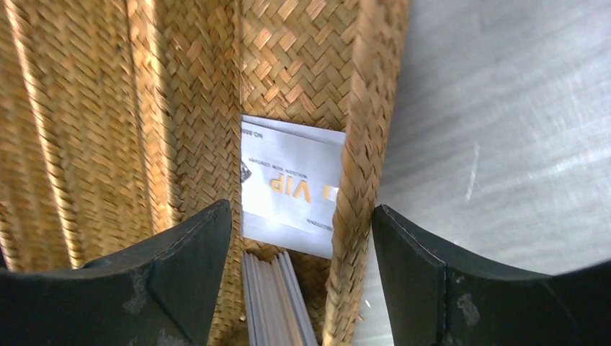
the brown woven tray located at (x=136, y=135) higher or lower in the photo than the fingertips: higher
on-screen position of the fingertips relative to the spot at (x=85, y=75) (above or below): below
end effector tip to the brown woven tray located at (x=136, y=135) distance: 12 cm
